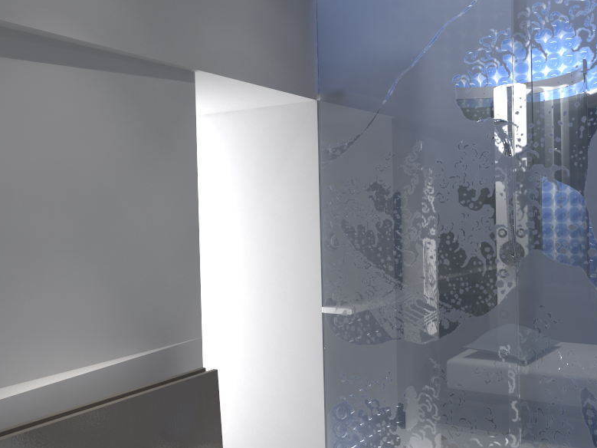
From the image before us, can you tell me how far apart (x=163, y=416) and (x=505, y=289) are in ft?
5.33

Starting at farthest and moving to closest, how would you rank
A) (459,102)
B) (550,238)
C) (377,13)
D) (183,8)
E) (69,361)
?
(377,13) > (459,102) > (550,238) > (183,8) > (69,361)

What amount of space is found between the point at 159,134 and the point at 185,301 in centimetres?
67

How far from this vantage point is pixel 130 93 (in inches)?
98.9

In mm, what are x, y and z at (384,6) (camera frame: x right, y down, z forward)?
(424, -1072, 3356)

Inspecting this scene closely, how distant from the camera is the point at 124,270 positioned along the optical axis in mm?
2479

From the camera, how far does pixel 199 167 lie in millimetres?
4076

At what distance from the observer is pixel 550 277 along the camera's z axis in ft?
9.63

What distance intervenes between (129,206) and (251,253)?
1.44 meters

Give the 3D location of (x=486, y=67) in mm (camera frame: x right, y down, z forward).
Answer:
(853, -709, 3088)

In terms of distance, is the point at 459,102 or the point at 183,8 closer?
the point at 183,8

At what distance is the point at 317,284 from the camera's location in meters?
3.64

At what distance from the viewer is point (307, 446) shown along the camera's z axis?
3708 mm

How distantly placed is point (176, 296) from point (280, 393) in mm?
1331

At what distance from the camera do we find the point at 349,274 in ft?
11.5

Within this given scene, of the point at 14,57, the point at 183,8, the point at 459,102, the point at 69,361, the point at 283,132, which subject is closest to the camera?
the point at 14,57

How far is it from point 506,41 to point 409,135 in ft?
2.00

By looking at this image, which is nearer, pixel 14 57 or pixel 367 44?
pixel 14 57

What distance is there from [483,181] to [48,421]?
208cm

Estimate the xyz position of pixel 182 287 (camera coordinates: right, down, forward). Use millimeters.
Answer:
(-466, 255, 2736)

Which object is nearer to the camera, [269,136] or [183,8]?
[183,8]

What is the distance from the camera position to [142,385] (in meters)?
2.49

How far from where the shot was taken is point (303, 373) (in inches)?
146
